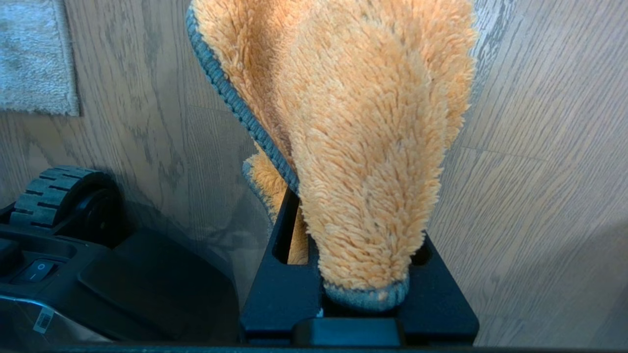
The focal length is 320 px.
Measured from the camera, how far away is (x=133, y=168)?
0.47 meters

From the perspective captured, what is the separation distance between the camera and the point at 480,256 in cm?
47.0

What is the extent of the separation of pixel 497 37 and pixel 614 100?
0.538ft

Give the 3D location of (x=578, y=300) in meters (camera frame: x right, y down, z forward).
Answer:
(0.422, 0.197, 0.495)

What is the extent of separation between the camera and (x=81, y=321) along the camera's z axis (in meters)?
0.29

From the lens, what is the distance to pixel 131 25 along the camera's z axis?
376mm

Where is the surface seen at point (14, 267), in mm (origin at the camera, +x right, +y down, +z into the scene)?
(-302, 91, 311)

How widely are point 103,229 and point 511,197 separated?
577mm

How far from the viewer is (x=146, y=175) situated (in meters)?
0.47

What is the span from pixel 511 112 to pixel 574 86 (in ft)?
0.23

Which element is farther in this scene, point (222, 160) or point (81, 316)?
point (222, 160)

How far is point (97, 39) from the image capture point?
1.264 feet

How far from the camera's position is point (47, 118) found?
0.44m

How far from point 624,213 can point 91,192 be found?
732 millimetres

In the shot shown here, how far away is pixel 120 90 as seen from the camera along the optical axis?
41.3cm

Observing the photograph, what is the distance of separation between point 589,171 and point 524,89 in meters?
0.15

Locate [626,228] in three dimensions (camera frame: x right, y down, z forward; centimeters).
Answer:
(43.6, 7.2, 43.3)

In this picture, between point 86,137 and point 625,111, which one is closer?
point 625,111

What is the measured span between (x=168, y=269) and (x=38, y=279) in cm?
16.0

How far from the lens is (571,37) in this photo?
339 millimetres

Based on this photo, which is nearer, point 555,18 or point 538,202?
point 555,18

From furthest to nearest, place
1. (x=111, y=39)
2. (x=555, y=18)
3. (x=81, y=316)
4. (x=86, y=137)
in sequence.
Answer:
(x=86, y=137) > (x=111, y=39) > (x=555, y=18) > (x=81, y=316)

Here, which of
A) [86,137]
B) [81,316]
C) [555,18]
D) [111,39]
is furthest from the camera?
[86,137]
